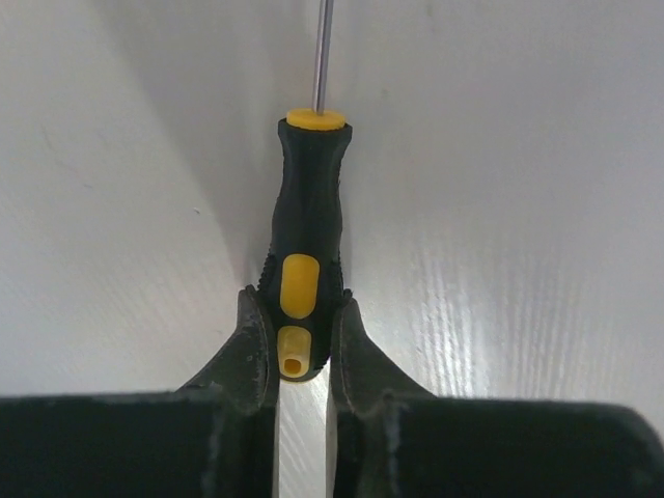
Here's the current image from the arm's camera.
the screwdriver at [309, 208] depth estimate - 4.7 in
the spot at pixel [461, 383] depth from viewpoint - 7.6 in
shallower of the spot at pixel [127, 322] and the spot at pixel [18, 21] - the spot at pixel [18, 21]
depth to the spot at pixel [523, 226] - 5.8 in
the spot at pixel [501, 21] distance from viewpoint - 4.3 in
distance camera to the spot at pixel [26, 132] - 4.5 in
